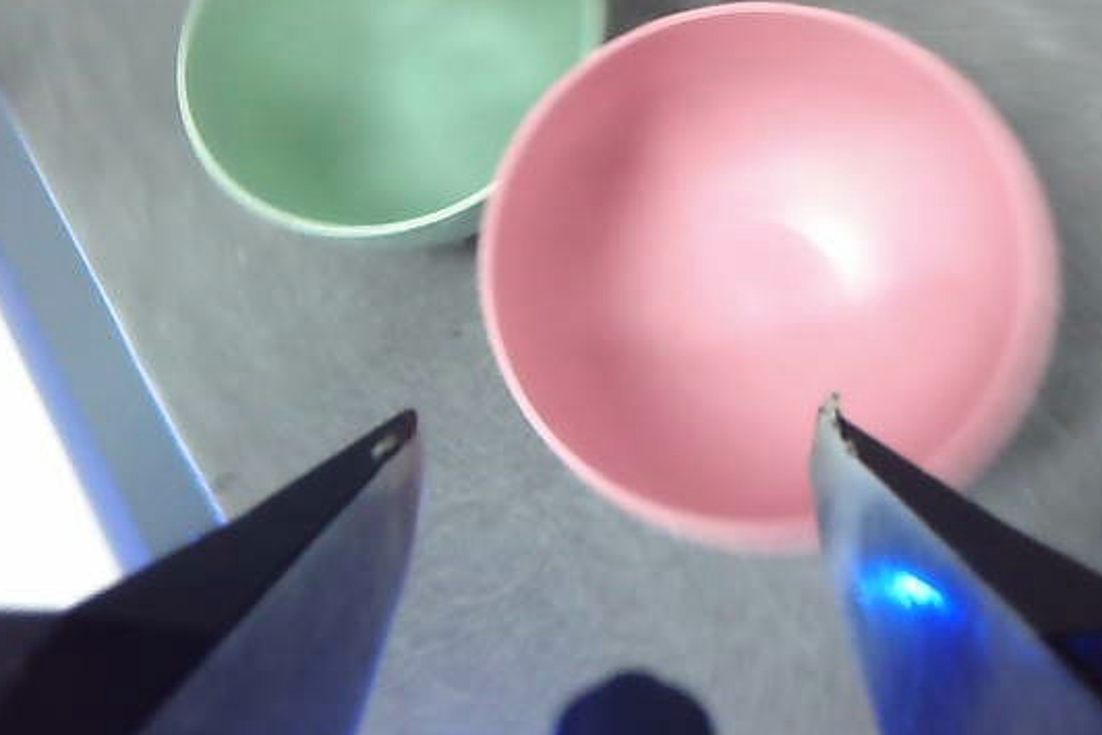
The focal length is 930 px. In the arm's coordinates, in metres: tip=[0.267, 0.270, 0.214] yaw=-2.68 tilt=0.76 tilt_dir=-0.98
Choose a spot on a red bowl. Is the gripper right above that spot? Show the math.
Red bowl: pixel (761, 210)
Where the gripper would land: (668, 521)
Offset right in the image ≈ 0.031 m
Offset up in the image ≈ 0.113 m
Image right, in the arm's axes = (cos(yaw), sin(yaw)) = (cos(-2.68), sin(-2.68)) = (-0.895, -0.445)
Image up, in the arm's axes = (-sin(yaw), cos(yaw)) = (0.445, -0.895)
Move = offset right × image right + offset up × image up = 0.031 × (-0.895, -0.445) + 0.113 × (0.445, -0.895) = (0.023, -0.115) m
New position = tip + move = (0.267, 0.270) + (0.023, -0.115) = (0.290, 0.155) m
Length of the move = √(0.023² + (-0.115)²) = 0.117 m
Lined up (within 0.02 m)? 0.117 ≥ 0.02, so no
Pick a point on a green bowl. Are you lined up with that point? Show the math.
Green bowl: pixel (384, 19)
Where the gripper would land: (668, 521)
Offset right in the image ≈ -0.120 m
Offset up in the image ≈ 0.207 m
Image right, in the arm's axes = (cos(yaw), sin(yaw)) = (cos(-2.68), sin(-2.68)) = (-0.895, -0.445)
Image up, in the arm's axes = (-sin(yaw), cos(yaw)) = (0.445, -0.895)
Move = offset right × image right + offset up × image up = -0.120 × (-0.895, -0.445) + 0.207 × (0.445, -0.895) = (0.200, -0.132) m
New position = tip + move = (0.267, 0.270) + (0.200, -0.132) = (0.467, 0.138) m
Length of the move = √(0.200² + (-0.132)²) = 0.240 m
Lined up (within 0.02 m)? 0.240 ≥ 0.02, so no
